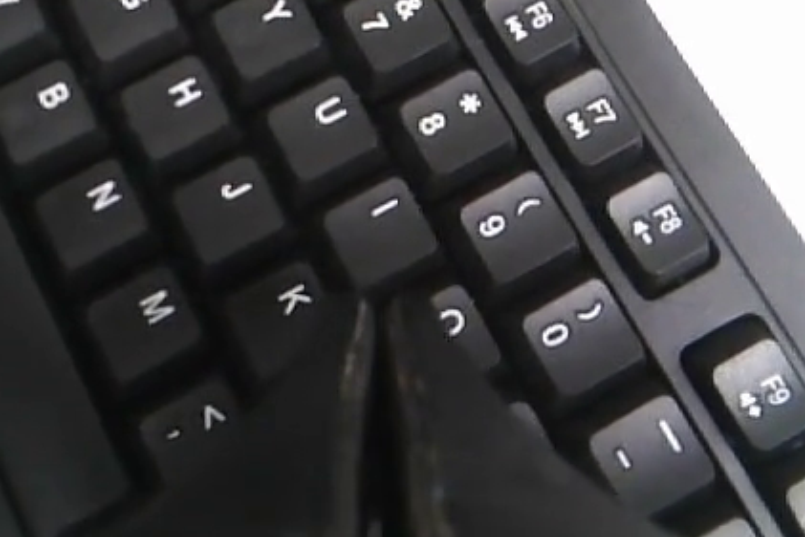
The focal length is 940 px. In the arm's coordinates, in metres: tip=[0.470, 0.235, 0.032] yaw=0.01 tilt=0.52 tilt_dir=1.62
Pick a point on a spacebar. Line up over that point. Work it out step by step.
Spacebar: pixel (58, 465)
Where the gripper would land: (377, 401)
Offset right in the picture ≈ -0.047 m
Offset up in the picture ≈ -0.010 m
Picture right, in the arm's axes = (cos(yaw), sin(yaw)) = (cos(0.01), sin(0.01)) = (1.000, 0.010)
Picture up, in the arm's axes = (-sin(yaw), cos(yaw)) = (-0.010, 1.000)
Move = offset right * picture right + offset up * picture up = -0.047 * (1.000, 0.010) + (-0.010) * (-0.010, 1.000) = (-0.047, -0.010) m
Goal = tip + move = (0.470, 0.235) + (-0.047, -0.010) = (0.423, 0.225) m
Distance to move = sqrt((-0.047)^2 + (-0.010)^2) = 0.048 m
Already lined up (within 0.02 m)? 0.048 >= 0.02, so no
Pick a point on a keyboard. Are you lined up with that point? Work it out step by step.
Keyboard: pixel (173, 37)
Where the gripper would land: (377, 401)
Offset right in the picture ≈ -0.033 m
Offset up in the picture ≈ 0.056 m
Picture right, in the arm's axes = (cos(yaw), sin(yaw)) = (cos(0.01), sin(0.01)) = (1.000, 0.010)
Picture up, in the arm's axes = (-sin(yaw), cos(yaw)) = (-0.010, 1.000)
Move = offset right * picture right + offset up * picture up = -0.033 * (1.000, 0.010) + 0.056 * (-0.010, 1.000) = (-0.034, 0.056) m
Goal = tip + move = (0.470, 0.235) + (-0.034, 0.056) = (0.436, 0.291) m
Distance to move = sqrt((-0.034)^2 + 0.056^2) = 0.066 m
Lined up (within 0.02 m)? 0.066 >= 0.02, so no
